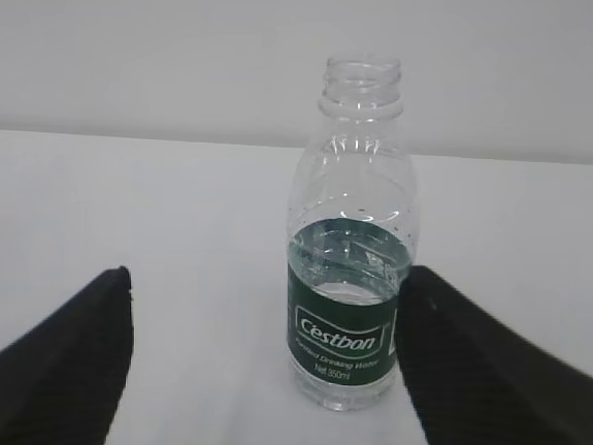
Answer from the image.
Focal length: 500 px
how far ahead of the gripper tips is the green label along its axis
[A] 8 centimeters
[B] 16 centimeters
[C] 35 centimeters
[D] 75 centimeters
[A]
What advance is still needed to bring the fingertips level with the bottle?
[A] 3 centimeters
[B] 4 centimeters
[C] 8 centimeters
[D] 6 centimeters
[C]
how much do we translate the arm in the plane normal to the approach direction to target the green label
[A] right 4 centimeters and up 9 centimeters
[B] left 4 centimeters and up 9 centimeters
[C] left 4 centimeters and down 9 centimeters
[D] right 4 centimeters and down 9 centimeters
[D]
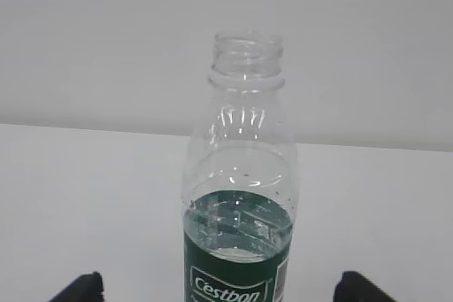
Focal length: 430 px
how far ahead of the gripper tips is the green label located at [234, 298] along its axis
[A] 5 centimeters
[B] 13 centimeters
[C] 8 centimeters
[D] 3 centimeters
[C]
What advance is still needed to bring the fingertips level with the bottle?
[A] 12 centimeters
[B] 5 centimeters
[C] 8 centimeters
[C]
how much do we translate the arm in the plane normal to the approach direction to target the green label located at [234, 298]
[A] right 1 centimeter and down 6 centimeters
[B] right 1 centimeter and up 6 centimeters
[A]
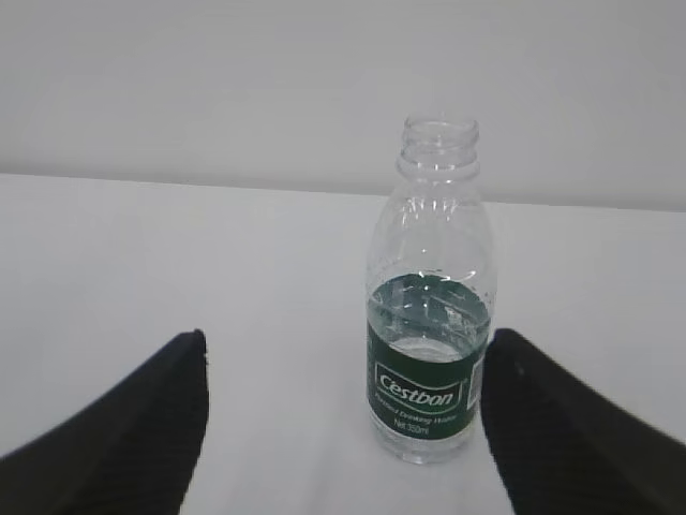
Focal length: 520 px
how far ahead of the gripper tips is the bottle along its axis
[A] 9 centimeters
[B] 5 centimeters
[A]
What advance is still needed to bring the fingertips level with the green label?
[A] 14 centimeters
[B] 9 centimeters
[B]
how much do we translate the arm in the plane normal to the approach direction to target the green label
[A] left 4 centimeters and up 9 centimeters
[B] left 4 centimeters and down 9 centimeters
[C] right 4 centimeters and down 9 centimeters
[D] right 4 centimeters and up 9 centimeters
[C]
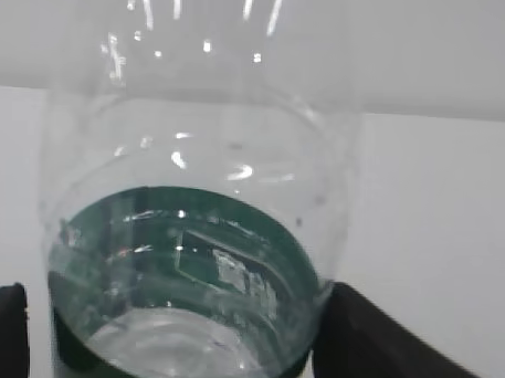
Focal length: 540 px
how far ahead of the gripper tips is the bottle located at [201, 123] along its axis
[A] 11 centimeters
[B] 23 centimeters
[B]
